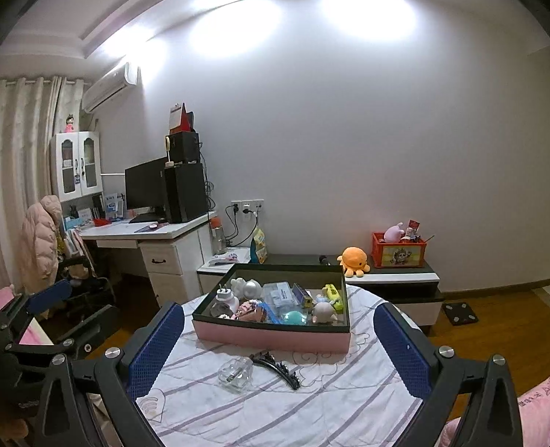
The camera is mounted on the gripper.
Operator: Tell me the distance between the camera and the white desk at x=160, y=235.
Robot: 1.126 m
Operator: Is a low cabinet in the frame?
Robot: yes
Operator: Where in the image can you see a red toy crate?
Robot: x=399, y=251
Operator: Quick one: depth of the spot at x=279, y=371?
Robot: 0.282 m
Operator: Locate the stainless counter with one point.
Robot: I can't answer that: there isn't a stainless counter in the photo.
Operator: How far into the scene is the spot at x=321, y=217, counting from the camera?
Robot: 1.440 m
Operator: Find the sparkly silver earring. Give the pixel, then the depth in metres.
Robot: I don't see the sparkly silver earring anywhere in the frame.
